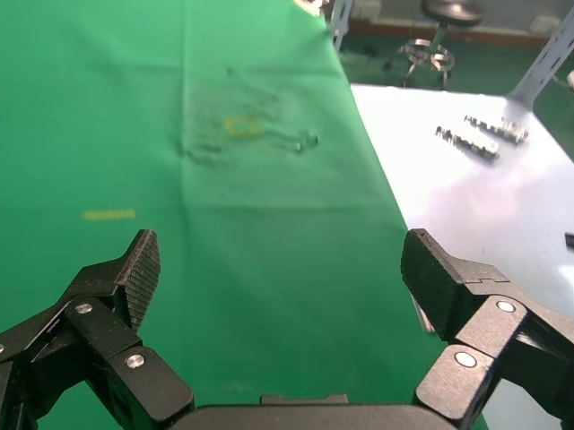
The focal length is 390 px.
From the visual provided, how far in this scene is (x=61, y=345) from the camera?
9.0 centimetres

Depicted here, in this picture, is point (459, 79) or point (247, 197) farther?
point (459, 79)

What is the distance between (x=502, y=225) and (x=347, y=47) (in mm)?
2294

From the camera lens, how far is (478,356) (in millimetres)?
84

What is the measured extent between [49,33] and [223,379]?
23.00 inches

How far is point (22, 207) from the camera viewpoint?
1.254ft

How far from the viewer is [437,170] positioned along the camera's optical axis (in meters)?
0.710

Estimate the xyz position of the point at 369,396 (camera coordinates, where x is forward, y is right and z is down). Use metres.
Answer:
(0.325, 0.068, 0.150)

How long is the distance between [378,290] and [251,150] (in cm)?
23.1

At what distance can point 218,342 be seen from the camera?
0.334m

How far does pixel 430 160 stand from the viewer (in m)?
0.724

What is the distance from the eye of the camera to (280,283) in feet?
1.255

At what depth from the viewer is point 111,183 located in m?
0.424

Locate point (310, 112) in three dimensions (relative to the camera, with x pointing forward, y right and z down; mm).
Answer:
(569, 33, -148)

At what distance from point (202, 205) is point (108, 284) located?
0.321 metres

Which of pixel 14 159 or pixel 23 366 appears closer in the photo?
pixel 23 366

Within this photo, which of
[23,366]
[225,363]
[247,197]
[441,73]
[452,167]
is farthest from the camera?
[441,73]

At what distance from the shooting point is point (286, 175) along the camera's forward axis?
0.482m

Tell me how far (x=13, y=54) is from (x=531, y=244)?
0.828m

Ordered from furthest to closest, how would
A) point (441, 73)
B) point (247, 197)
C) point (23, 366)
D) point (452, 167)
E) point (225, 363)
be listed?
point (441, 73), point (452, 167), point (247, 197), point (225, 363), point (23, 366)

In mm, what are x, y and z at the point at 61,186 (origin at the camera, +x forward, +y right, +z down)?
(408, -245, -31)

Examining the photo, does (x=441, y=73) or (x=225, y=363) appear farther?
(x=441, y=73)

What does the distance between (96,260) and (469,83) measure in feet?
9.194
